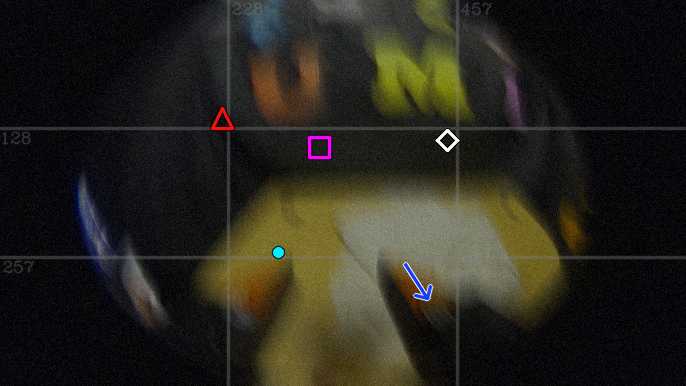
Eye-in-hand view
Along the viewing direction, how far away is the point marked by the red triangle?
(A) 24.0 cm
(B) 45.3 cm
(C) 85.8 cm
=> B
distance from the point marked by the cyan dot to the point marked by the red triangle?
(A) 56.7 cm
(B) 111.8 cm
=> A
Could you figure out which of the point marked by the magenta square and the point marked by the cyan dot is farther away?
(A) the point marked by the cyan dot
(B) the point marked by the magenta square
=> B
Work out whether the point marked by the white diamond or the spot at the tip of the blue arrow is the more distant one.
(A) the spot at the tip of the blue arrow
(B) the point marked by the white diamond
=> B
